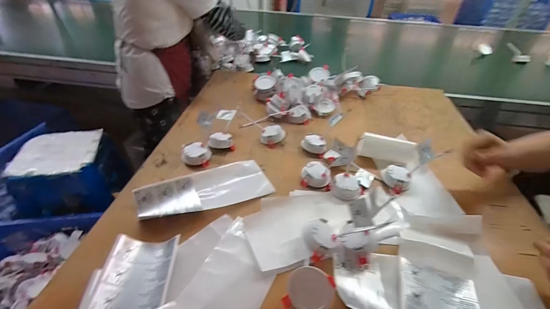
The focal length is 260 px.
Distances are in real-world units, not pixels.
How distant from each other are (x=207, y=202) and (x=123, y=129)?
1.09 metres

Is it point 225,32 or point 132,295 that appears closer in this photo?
point 132,295

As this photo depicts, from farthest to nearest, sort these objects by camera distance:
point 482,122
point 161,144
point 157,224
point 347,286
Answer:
point 482,122 > point 161,144 > point 157,224 > point 347,286

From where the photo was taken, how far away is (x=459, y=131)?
2.672 ft

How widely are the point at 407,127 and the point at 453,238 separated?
16.84 inches

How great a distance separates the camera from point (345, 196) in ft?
1.97

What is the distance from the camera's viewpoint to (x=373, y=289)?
0.46 m

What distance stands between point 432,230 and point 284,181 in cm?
33.6

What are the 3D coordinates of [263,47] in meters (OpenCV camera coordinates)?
(-0.063, -0.575, 1.411)

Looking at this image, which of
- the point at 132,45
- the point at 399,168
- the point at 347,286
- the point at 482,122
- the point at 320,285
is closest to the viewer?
the point at 320,285

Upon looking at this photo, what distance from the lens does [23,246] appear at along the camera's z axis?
41.52 inches

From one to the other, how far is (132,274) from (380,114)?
0.84 m

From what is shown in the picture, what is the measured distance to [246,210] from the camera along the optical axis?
0.58m

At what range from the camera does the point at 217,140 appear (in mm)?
711

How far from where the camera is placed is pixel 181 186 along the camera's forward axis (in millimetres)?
605

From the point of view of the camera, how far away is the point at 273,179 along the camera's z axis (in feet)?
2.14

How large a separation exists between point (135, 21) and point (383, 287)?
0.99 m

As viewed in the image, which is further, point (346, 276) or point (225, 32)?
point (225, 32)

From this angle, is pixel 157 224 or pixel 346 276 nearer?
pixel 346 276

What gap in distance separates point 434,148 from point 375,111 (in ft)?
0.75

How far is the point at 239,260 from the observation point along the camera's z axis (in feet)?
1.61

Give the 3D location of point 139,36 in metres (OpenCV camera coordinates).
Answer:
(-0.443, -0.387, 0.857)

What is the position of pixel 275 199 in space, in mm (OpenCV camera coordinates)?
(1, 102, 601)
